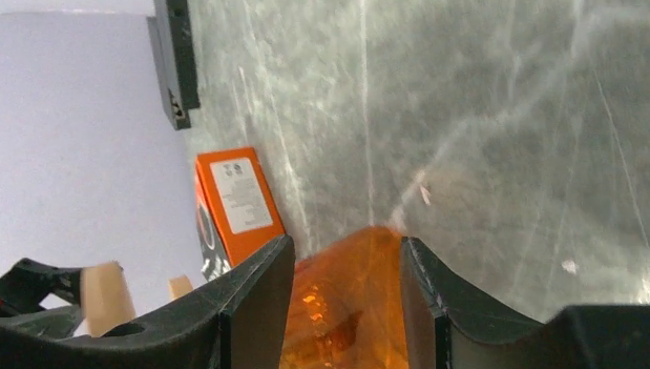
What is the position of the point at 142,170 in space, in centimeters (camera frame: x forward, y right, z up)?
(89.4, -34.3, 2.6)

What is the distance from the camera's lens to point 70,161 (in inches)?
33.31

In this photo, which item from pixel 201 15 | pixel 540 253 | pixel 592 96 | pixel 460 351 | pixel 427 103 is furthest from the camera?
pixel 201 15

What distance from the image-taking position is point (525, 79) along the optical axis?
143mm

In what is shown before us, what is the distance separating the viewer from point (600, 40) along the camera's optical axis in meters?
0.117

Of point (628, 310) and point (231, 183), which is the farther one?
point (231, 183)

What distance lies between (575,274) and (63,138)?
2.914ft

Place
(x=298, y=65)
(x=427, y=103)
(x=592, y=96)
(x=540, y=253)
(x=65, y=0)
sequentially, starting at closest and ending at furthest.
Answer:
(x=592, y=96)
(x=540, y=253)
(x=427, y=103)
(x=298, y=65)
(x=65, y=0)

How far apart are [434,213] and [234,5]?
11.41 inches

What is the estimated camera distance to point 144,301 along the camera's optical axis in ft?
2.998

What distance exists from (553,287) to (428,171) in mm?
73

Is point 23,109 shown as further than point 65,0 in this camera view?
Yes

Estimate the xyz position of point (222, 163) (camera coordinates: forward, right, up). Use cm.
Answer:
(43.4, -9.4, 1.9)

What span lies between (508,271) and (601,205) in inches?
2.00

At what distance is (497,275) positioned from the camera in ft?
0.575

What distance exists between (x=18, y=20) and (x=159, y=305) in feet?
1.825

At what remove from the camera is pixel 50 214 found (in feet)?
2.754

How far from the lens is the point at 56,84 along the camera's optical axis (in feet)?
2.716

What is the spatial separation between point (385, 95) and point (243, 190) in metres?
0.237

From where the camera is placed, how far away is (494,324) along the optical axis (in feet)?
0.239

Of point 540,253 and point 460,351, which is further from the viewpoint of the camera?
point 540,253

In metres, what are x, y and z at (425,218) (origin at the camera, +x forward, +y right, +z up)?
(0.212, 0.048, -0.016)

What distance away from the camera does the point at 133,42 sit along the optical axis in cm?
87.2
